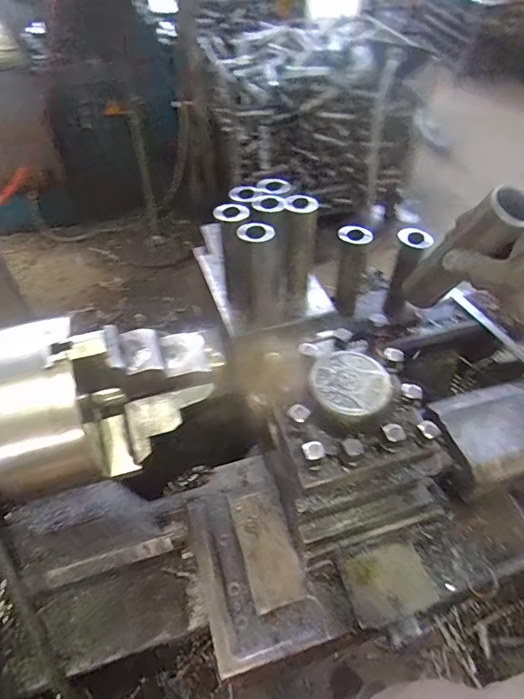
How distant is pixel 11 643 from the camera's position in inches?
22.57

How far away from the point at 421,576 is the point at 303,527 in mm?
156

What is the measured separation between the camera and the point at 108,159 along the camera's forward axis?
85.53 inches

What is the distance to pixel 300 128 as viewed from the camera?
1.906 metres

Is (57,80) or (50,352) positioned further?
(57,80)

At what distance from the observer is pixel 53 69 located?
194.7 centimetres

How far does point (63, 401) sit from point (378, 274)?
652mm

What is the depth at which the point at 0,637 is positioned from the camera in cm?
58.8

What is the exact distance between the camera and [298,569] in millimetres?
553

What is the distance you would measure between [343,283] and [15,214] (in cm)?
201.1

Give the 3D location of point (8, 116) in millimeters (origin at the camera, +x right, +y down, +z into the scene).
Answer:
(-1124, -1036, 2014)

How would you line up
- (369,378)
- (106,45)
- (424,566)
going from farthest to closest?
(106,45)
(424,566)
(369,378)

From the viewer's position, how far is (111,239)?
2.310 meters

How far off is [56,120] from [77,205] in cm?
38.0

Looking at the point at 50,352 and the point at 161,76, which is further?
the point at 161,76

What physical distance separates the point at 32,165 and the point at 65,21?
24.81 inches

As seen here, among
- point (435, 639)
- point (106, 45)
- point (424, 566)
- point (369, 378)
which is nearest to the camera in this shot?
point (369, 378)

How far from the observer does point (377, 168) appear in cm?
216.9

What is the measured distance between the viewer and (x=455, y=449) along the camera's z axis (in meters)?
0.563

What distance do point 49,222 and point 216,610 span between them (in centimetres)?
221.1

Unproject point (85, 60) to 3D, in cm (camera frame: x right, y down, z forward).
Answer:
(-75.3, -123.7, 193.2)

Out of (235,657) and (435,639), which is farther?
(435,639)

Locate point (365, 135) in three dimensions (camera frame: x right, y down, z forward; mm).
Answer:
(460, -953, 1990)
